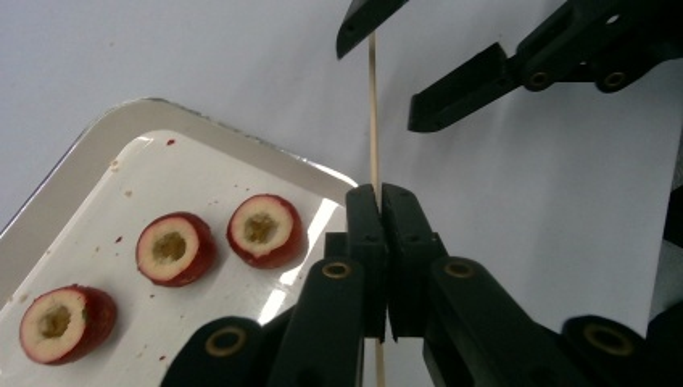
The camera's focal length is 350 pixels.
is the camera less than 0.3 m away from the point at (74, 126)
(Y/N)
Y
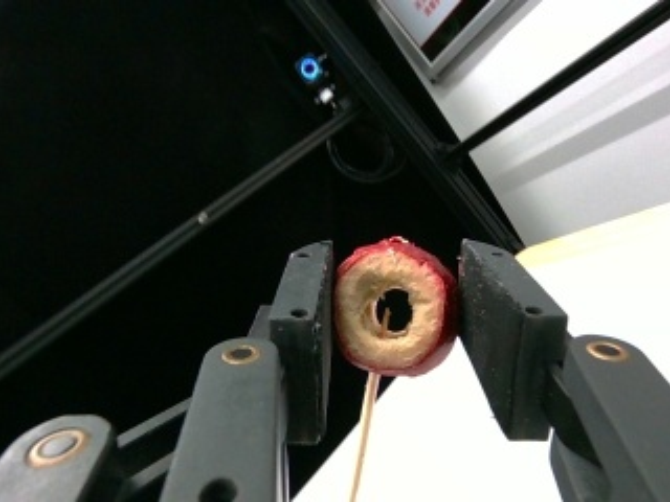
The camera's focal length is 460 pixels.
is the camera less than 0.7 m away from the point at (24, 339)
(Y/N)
N
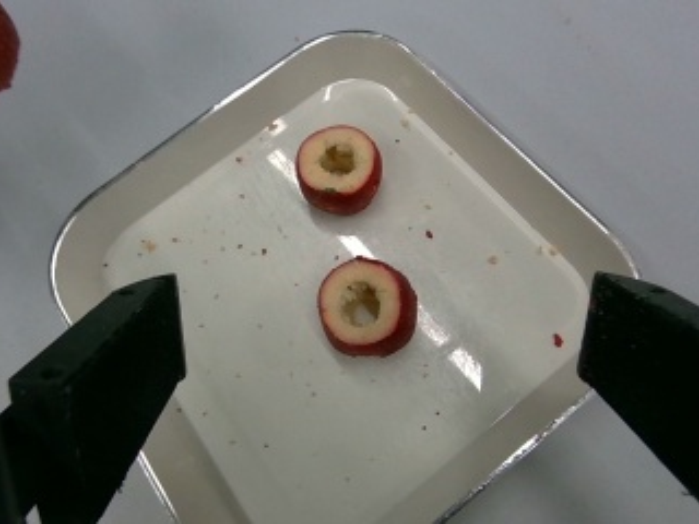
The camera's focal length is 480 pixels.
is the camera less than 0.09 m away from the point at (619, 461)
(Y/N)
N
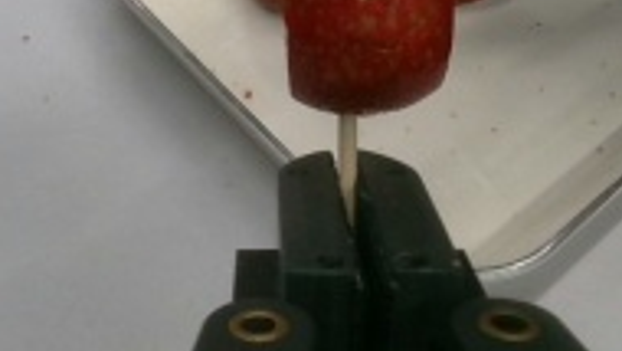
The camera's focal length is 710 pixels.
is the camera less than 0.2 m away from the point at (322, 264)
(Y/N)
Y
